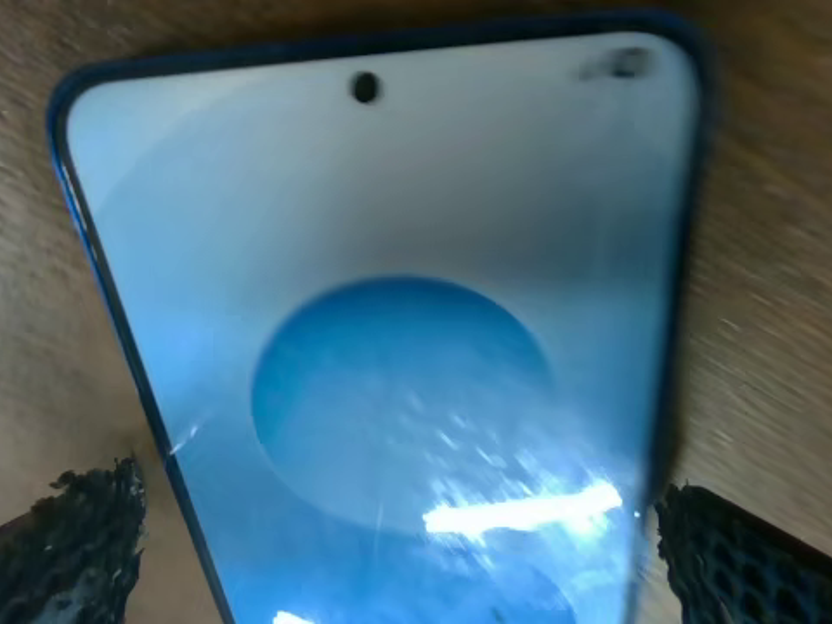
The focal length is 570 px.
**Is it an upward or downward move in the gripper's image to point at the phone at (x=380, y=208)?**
Up.

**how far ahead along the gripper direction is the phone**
1.3 centimeters.

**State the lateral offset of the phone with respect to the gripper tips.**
Left by 0.4 centimeters.

